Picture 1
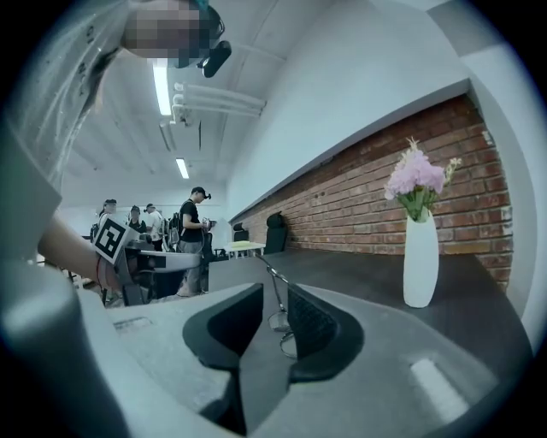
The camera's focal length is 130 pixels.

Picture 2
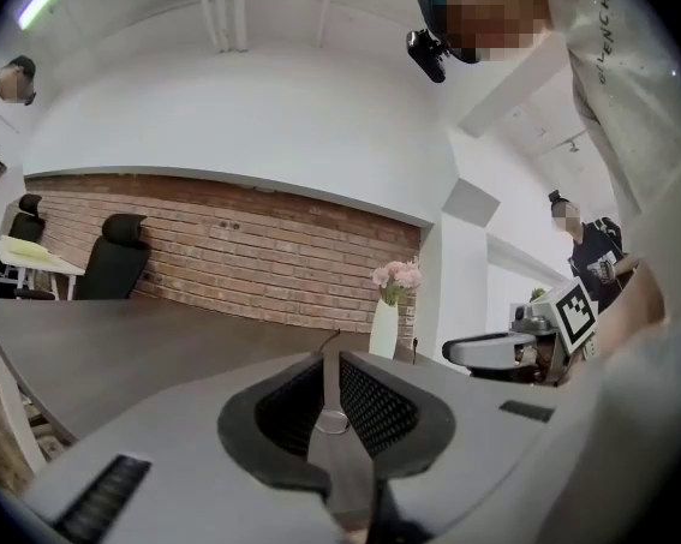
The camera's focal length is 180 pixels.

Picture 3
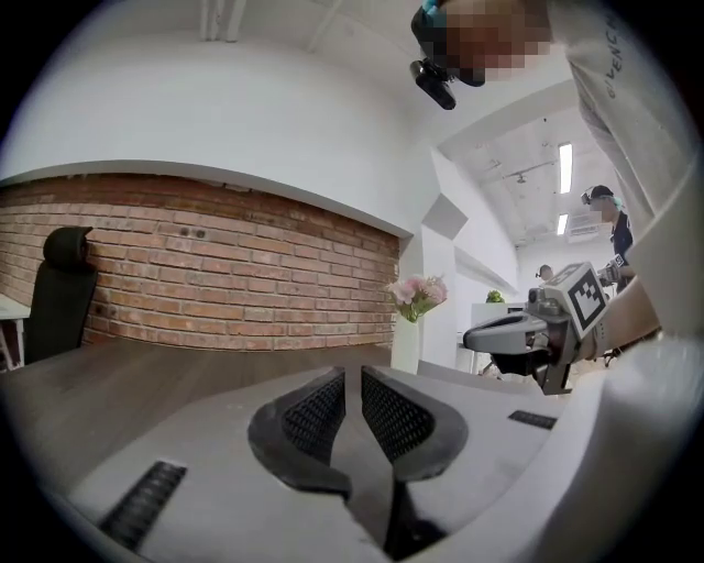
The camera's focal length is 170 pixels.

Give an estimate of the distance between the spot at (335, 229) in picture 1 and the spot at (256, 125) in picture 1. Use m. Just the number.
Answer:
2.13
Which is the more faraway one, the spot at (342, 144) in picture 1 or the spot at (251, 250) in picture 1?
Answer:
spot at (251, 250) in picture 1
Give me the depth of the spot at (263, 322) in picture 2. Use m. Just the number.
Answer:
0.81
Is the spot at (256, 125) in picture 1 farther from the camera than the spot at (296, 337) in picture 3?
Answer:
Yes.
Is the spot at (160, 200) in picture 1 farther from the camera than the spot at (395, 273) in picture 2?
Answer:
Yes.
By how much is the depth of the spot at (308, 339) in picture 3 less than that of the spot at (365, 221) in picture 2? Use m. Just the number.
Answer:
0.31
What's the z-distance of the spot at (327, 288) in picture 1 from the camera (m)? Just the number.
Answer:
0.35
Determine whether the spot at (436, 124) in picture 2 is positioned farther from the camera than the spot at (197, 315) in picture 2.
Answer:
Yes.
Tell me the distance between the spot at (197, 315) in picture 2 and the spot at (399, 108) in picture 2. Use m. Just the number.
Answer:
1.88
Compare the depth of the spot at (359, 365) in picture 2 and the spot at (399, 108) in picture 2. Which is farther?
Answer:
spot at (399, 108) in picture 2
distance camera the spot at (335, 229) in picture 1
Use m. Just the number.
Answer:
0.88
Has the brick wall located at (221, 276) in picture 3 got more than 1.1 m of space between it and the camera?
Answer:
No.
